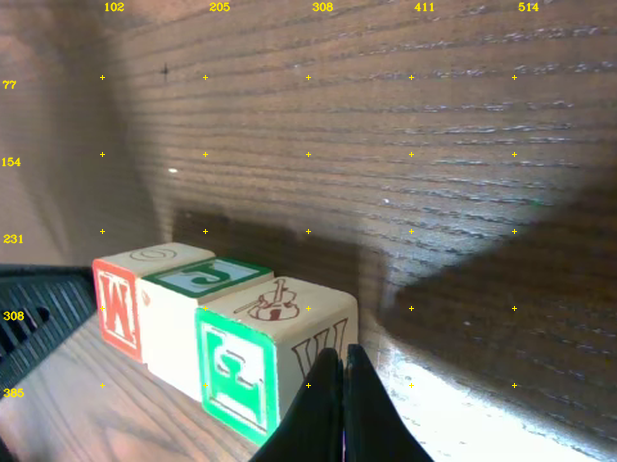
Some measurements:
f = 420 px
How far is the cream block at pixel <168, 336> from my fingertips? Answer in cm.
4.9 cm
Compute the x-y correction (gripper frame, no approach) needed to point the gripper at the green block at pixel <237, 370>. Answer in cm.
Left by 2.2 cm; up by 0.1 cm
